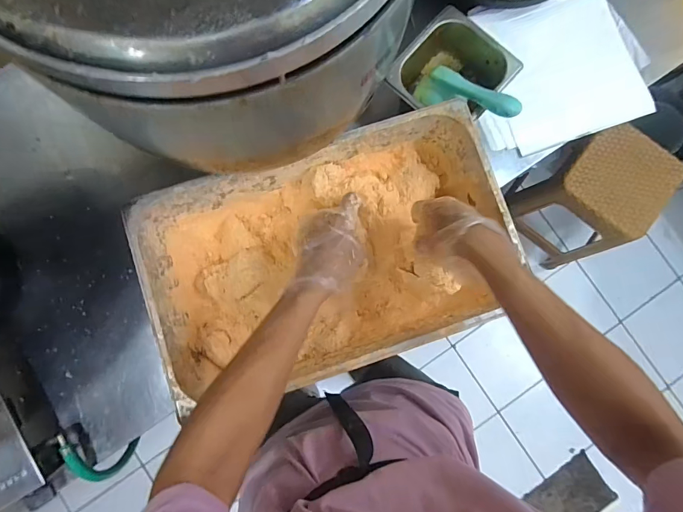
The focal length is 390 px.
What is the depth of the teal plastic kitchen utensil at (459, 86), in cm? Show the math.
Endpoints: (415, 89), (521, 105)
Physical size: about 17.5 cm
Apparent size = sqrt((521 - 415)^2 + (105 - 89)^2) = 107 px
Depth = focal length * physical size / apparent size = 390 * 17.5 / 107 = 63.8 cm
